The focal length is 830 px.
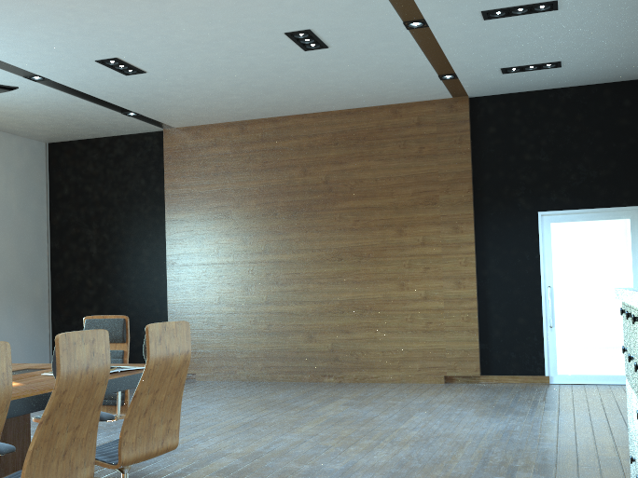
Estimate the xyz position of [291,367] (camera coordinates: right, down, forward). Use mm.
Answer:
(-383, 1783, 11410)

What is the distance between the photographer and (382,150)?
36.7ft

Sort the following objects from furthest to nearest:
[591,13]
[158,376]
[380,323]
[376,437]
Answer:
[380,323] → [591,13] → [376,437] → [158,376]

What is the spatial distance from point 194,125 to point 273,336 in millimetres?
3286

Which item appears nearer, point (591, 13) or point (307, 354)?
point (591, 13)

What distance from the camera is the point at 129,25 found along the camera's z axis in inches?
292

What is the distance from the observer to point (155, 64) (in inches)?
344

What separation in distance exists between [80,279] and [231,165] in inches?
120

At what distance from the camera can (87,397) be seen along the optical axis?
3.63 m

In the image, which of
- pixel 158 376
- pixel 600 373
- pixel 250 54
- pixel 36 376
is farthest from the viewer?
pixel 600 373

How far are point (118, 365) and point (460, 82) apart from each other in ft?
20.4

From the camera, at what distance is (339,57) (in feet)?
28.9

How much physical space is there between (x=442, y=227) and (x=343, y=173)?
153 centimetres

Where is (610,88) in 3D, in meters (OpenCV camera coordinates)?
(3.58, -1.85, 10.50)

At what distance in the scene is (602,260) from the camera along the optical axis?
10457 millimetres

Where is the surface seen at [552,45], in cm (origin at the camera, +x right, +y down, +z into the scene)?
(240, -200, 875)

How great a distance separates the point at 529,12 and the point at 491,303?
427 cm

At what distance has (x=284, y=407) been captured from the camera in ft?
29.2

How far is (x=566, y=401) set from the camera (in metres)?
8.99

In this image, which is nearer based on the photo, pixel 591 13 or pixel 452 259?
pixel 591 13

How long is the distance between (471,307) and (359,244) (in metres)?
1.69

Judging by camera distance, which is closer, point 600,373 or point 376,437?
point 376,437

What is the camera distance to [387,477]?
555 centimetres
